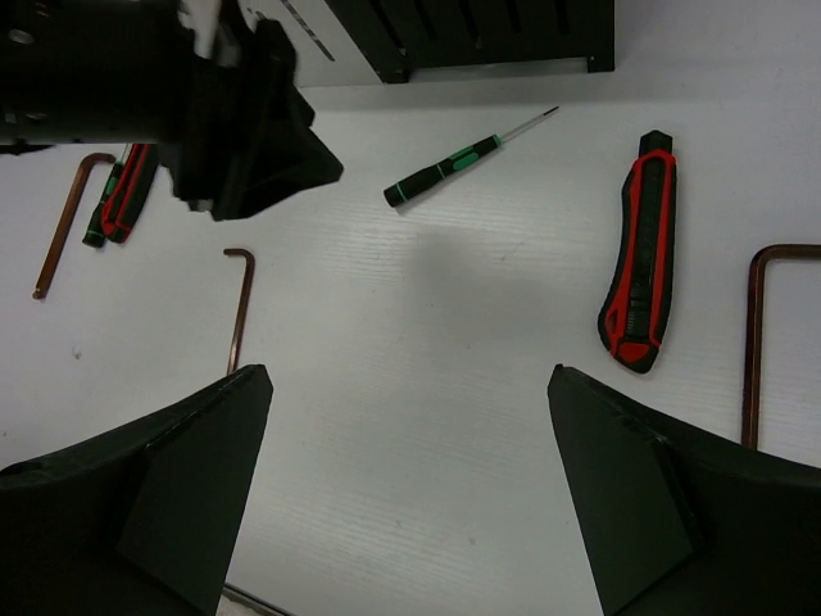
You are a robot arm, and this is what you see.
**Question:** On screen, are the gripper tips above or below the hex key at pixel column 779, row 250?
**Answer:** below

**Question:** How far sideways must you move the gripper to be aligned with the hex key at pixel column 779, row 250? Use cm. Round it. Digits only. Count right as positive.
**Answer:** +22

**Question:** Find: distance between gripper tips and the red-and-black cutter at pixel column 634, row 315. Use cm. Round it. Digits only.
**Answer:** 21

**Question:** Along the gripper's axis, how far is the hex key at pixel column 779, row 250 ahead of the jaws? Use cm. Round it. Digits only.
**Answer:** 14

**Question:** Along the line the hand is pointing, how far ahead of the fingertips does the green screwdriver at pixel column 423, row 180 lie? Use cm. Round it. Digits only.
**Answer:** 25

